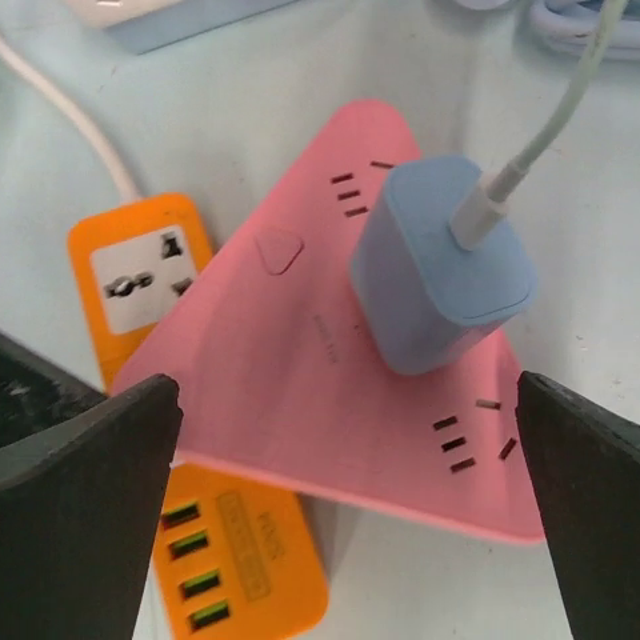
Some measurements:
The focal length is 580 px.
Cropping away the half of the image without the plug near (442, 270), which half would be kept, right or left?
right

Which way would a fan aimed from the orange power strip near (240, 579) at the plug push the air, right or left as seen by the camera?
right

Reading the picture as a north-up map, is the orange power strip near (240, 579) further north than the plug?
no

